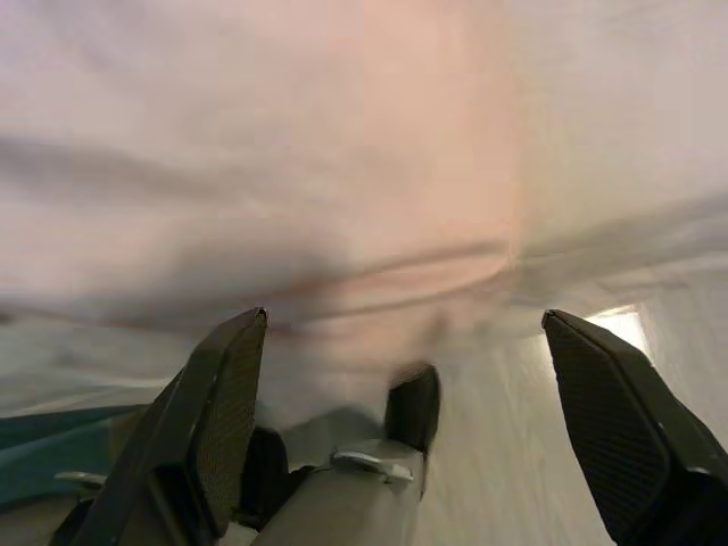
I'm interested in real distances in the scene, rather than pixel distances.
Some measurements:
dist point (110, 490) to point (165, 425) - 0.4 in
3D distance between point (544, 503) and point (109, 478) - 25.3 in
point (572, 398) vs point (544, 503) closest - point (572, 398)
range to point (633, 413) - 2.9 in
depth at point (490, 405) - 24.1 in
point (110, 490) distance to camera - 2.5 in
